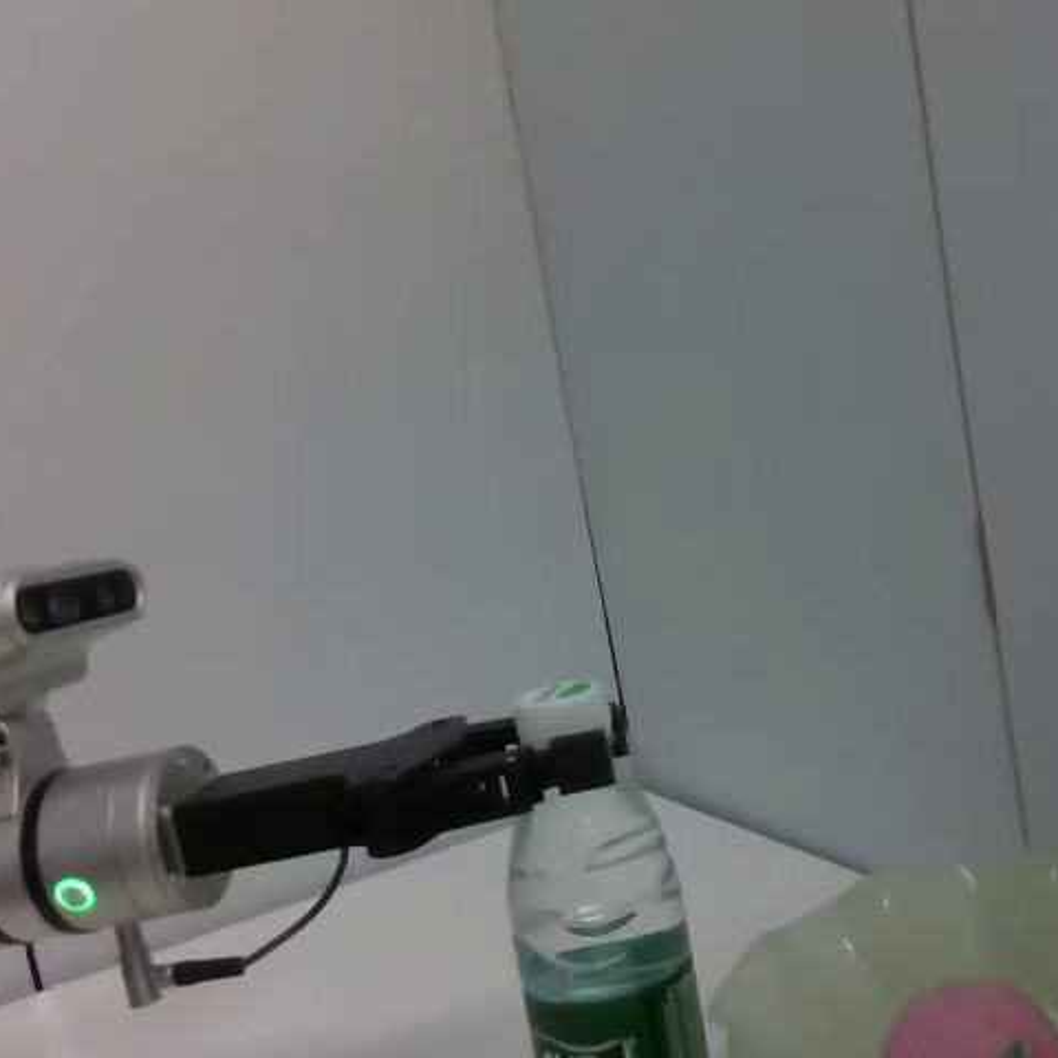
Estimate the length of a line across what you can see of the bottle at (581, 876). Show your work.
Actual span: about 5.7 cm
Opposite edges: (509, 888), (672, 863)
Span in the image = sqrt((672 - 509)^2 + (888 - 863)^2) = 165 px
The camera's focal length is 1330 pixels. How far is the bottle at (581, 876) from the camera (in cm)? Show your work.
Distance from the camera = focal length * actual span / span in the image = 1330 * 5.7 / 165 = 45.9 cm
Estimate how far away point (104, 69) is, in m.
0.765
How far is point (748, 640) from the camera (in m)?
0.793
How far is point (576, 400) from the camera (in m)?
0.920
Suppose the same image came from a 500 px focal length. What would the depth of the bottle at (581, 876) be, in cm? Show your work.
Distance from the camera = focal length * actual span / span in the image = 500 * 5.7 / 165 = 17.3 cm
